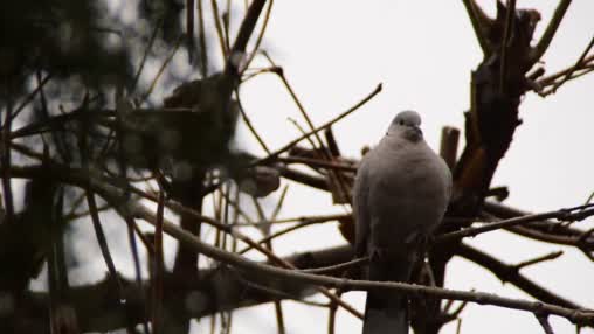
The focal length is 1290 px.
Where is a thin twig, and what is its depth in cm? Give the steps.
Position in the image: (319, 127)
Edges: (251, 165), (380, 90)
Size in pixels = sqrt((380 - 251)^2 + (165 - 90)^2) = 149 px
Real size: about 17.0 cm
Depth = focal length * real size / size in pixels = 1290 * 17.0 / 149 = 147.2 cm
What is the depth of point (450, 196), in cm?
181.4
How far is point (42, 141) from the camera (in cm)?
108.6
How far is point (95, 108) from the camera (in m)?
1.073
